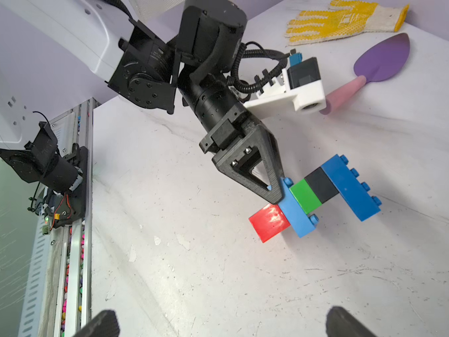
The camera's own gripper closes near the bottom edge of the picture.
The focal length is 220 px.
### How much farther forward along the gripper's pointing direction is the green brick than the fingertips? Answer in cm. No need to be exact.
15 centimetres.

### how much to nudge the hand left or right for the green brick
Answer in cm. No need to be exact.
Right by 9 centimetres.

